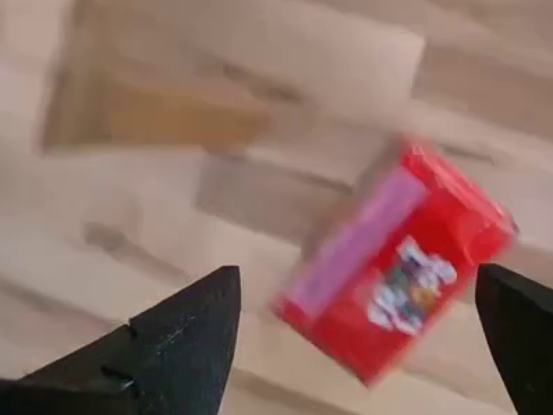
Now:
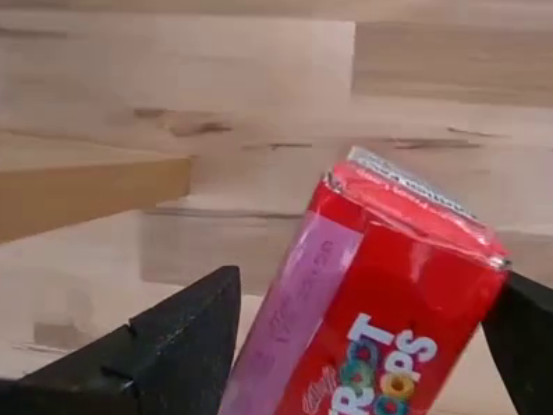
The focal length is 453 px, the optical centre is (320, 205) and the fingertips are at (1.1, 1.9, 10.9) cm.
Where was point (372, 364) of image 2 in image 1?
[411, 278]
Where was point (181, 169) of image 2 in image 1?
[252, 122]
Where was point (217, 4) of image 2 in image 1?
out of view
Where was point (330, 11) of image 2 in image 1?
[407, 23]
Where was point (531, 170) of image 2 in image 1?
[538, 193]
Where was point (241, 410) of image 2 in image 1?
[311, 288]
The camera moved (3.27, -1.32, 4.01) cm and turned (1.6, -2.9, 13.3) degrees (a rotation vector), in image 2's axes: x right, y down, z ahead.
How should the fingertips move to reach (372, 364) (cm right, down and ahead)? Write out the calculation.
Match in image 1: (411, 278)
Lens distortion: small
Corrected for the turn = (411, 278) rotated by (-1.6, 2.9, -13.3) degrees = (452, 266)
Shift in y = 266 - 364 = -98 px
Pixels from centre = 266 - 205 = 61 px
Depth = (focal length * move down - pixels from centre * move ahead) / shift = (453 * (-1.32) - 61 * 4.01) / (-98) = (-597.96 - 244.61) / (-98) = -842.57 / (-98) = 8.6 cm
Right of the camera = (x - centre x) * depth / focal length = (372 - 320) * 8.6 / 453 = 1.0 cm
Down from the camera = (y - centre y) * depth / focal length = (364 - 205) * 8.6 / 453 = 3.0 cm
Offset = (right, down, depth) - fingertips = (1.0, 3.0, 8.6) - (1.1, 1.9, 10.9) = (-0.1, 1.1, -2.3) cm
Would the fingertips close on that exact spot? maybe
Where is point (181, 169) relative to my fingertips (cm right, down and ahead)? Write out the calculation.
Match in image 1: (252, 122)
Lens distortion: small
Corrected for the turn = (252, 122) rotated by (-1.6, 2.9, -13.3) degrees = (260, 150)
Shift in x = 260 - 181 = 79 px
Pixels from centre = 260 - 320 = -60 px
Depth = (focal length * move right - pixels from centre * move ahead) / shift = (453 * 3.27 - (-60) * 4.01) / 79 = (1481.31 - (-240.6)) / 79 = 1721.91 / 79 = 21.8 cm
Right of the camera = (x - centre x) * depth / focal length = (181 - 320) * 21.8 / 453 = -6.7 cm
Down from the camera = (y - centre y) * depth / focal length = (169 - 205) * 21.8 / 453 = -1.7 cm
Offset = (right, down, depth) - fingertips = (-6.7, -1.7, 21.8) - (1.1, 1.9, 10.9) = (-7.8, -3.6, 10.9) cm
Would the fingertips close on that exact spot? no
